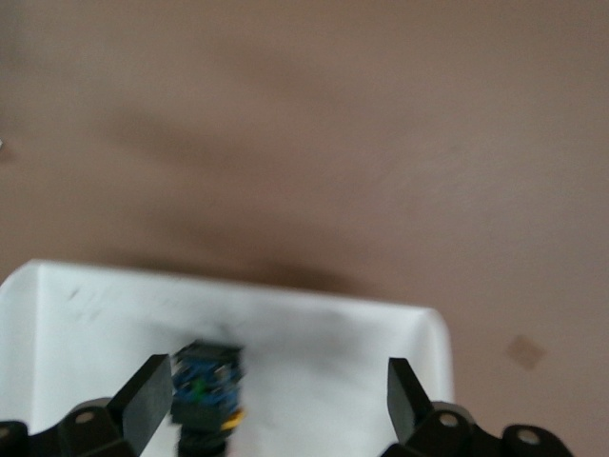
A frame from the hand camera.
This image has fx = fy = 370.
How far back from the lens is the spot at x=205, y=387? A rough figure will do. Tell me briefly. 8 inches.
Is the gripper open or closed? Open
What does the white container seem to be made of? Probably plastic
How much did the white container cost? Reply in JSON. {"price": null, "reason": "can't tell from the photo"}
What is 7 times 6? 42
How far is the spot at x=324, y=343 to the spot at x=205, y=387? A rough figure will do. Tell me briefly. 3 inches or so.
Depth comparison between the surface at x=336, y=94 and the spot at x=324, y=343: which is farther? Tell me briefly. The surface at x=336, y=94 is the farther one.
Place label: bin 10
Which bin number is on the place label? Bin 10
